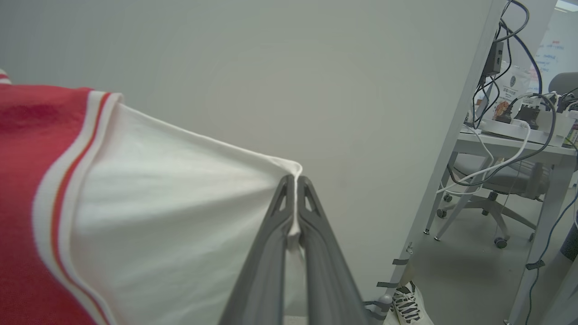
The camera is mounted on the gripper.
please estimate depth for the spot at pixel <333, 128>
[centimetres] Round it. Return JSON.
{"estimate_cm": 50}
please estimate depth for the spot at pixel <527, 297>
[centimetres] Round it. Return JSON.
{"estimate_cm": 73}
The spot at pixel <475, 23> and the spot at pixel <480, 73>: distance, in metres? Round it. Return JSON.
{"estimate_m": 0.10}
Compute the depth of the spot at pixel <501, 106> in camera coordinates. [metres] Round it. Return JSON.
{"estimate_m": 0.61}
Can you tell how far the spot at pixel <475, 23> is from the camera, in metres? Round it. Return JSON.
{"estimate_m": 0.43}
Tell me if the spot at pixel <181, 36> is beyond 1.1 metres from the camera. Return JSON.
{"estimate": false}
